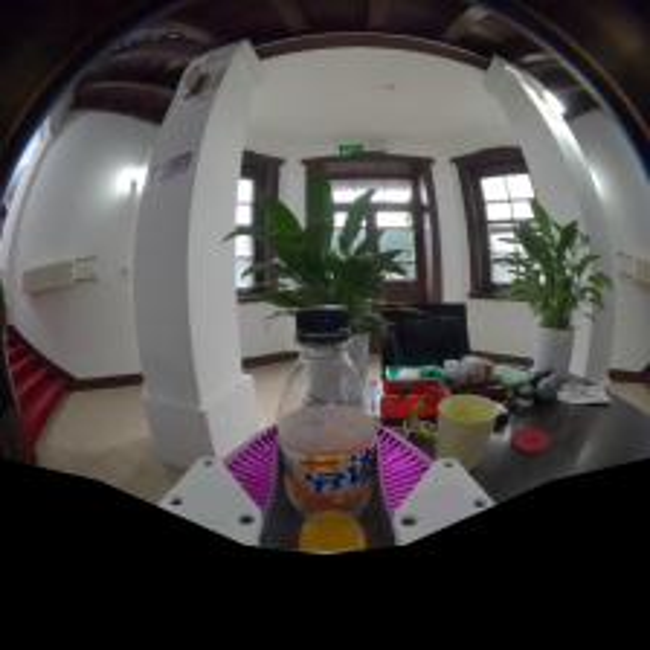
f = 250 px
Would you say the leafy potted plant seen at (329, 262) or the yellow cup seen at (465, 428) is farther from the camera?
Probably the leafy potted plant.
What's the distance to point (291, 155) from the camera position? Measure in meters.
The camera is 3.23 meters from point (291, 155).
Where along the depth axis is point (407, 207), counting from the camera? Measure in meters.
Roughly 3.48 meters from the viewpoint.
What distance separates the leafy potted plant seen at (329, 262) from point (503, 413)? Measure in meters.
roughly 0.47 meters
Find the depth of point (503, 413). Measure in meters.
Its depth is about 0.39 meters.
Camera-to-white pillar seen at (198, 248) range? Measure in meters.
Its depth is about 1.05 meters.
